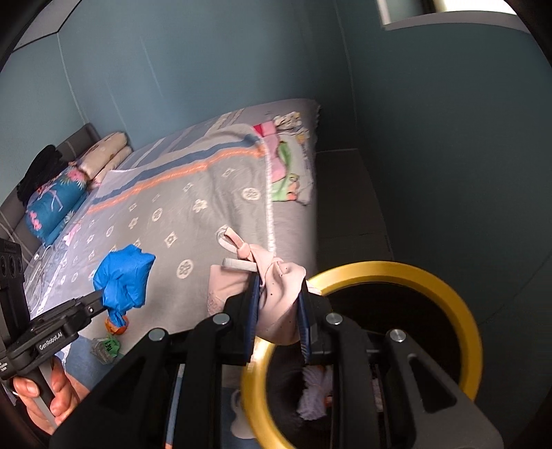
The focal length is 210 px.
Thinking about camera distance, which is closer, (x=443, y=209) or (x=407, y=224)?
(x=443, y=209)

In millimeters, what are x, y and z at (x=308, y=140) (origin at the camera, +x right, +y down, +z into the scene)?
(123, -335, 797)

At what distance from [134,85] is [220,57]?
0.88 meters

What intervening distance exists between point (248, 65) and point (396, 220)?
138.0 cm

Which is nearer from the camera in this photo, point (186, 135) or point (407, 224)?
point (407, 224)

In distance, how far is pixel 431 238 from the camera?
46.0cm

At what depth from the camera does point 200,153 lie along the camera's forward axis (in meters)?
0.77

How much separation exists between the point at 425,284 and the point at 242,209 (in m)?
0.38

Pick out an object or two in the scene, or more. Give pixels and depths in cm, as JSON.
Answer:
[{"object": "pink face mask", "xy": [279, 311], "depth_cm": 10.7}]

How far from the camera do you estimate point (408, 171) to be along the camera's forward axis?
23.28 inches

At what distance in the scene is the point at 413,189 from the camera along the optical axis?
570 mm

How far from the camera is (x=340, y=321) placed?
0.254 ft

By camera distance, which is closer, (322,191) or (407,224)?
(407,224)

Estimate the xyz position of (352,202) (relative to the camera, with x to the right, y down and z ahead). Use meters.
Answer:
(0.417, -0.120, 1.134)

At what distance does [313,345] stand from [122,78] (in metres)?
2.30

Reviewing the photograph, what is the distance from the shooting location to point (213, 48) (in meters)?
1.09

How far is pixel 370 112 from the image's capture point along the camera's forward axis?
37.25 inches

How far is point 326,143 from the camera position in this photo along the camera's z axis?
5.144 feet
